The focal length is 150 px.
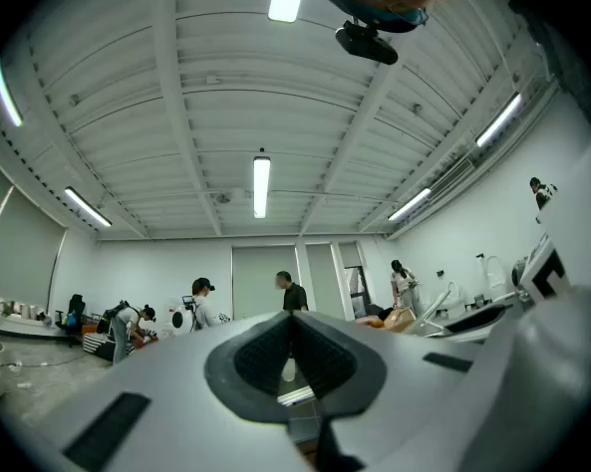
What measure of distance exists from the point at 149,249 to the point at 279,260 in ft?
10.264

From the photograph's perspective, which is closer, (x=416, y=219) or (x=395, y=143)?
(x=395, y=143)

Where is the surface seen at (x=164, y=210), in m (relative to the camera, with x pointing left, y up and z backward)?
(2.448, 0.494, -2.259)

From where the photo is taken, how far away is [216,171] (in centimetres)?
182.0

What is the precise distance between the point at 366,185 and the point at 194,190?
284.3 centimetres

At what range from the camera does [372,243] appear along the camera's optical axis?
4168 millimetres

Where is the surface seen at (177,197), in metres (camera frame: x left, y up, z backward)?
(1.941, 0.650, -2.061)

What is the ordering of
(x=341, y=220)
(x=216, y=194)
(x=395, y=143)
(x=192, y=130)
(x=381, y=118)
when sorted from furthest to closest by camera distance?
1. (x=341, y=220)
2. (x=216, y=194)
3. (x=395, y=143)
4. (x=381, y=118)
5. (x=192, y=130)

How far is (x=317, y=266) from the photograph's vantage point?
3605 mm

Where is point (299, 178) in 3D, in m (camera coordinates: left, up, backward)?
(-0.064, 0.876, -2.217)

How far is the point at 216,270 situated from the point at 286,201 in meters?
2.049

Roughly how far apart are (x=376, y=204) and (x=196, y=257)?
4.151 m

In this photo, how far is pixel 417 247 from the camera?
3717mm

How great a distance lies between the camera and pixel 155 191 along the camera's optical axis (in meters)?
1.810

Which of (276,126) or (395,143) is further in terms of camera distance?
(395,143)

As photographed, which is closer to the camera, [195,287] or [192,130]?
[192,130]

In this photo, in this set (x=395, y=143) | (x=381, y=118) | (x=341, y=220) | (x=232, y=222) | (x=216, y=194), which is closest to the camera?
(x=381, y=118)

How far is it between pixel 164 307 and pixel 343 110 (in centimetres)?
429.7

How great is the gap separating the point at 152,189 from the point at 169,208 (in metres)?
0.550

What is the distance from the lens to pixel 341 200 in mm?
2860

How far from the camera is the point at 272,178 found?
2139 mm

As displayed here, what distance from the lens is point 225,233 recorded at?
10.107ft

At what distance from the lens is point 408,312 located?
209.9 cm
